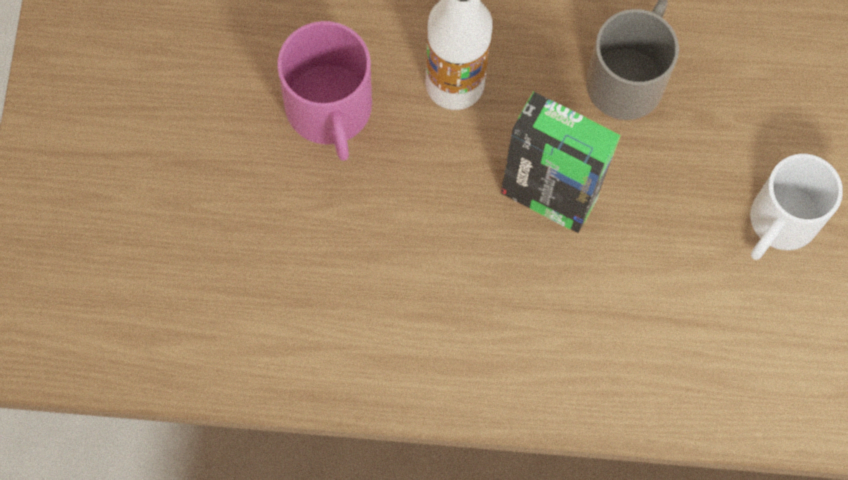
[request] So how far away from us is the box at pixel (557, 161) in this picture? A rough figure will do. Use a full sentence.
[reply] Measured from the camera, the box at pixel (557, 161) is 144 cm away.
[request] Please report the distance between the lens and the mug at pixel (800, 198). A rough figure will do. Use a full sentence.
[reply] From the lens, the mug at pixel (800, 198) is about 159 cm away.
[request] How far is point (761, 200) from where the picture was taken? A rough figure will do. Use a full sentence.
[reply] The distance from the camera to point (761, 200) is 154 cm.
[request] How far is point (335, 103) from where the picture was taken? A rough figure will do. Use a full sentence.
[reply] Point (335, 103) sits 151 cm from the camera.
